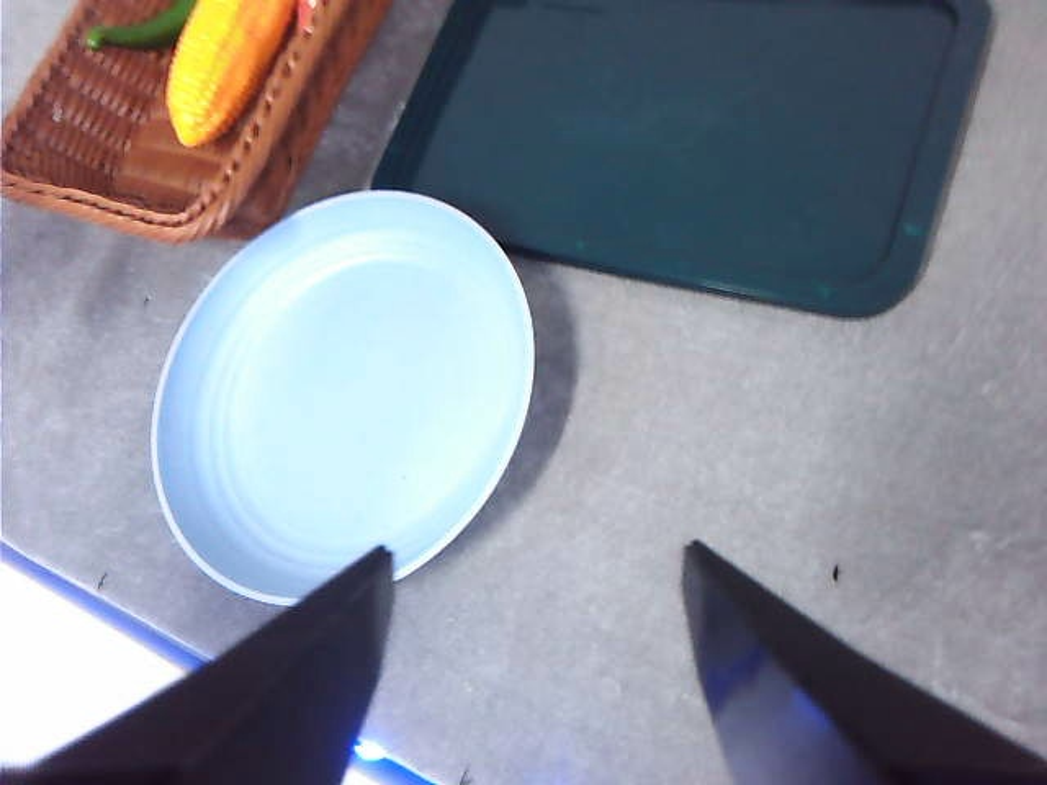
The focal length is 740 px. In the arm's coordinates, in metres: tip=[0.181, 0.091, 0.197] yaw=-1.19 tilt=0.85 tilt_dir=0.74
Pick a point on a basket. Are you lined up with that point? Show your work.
Basket: at (166, 148)
Spot straight below the gripper: (709, 646)
Error right in the picture ≈ -0.298 m
Error up in the picture ≈ 0.293 m
Picture right, in the arm's axes = (cos(yaw), sin(yaw)) = (cos(-1.19), sin(-1.19)) = (0.372, -0.928)
Picture up, in the arm's axes = (-sin(yaw), cos(yaw)) = (0.928, 0.372)
Move = error right × picture right + error up × picture up = -0.298 × (0.372, -0.928) + 0.293 × (0.928, 0.372) = (0.161, 0.386) m
New position = tip + move = (0.181, 0.091) + (0.161, 0.386) = (0.342, 0.477) m
Distance to move = √(0.161² + 0.386²) = 0.418 m
Lined up (within 0.02 m)? 0.418 ≥ 0.02, so no
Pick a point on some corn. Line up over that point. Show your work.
Corn: at (231, 56)
Spot straight below the gripper: (709, 646)
Error right in the picture ≈ -0.220 m
Error up in the picture ≈ 0.304 m
Picture right, in the arm's axes = (cos(yaw), sin(yaw)) = (cos(-1.19), sin(-1.19)) = (0.372, -0.928)
Picture up, in the arm's axes = (-sin(yaw), cos(yaw)) = (0.928, 0.372)
Move = error right × picture right + error up × picture up = -0.220 × (0.372, -0.928) + 0.304 × (0.928, 0.372) = (0.200, 0.317) m
New position = tip + move = (0.181, 0.091) + (0.200, 0.317) = (0.381, 0.408) m
Distance to move = √(0.200² + 0.317²) = 0.375 m
Lined up already (within 0.02 m)? 0.375 ≥ 0.02, so no
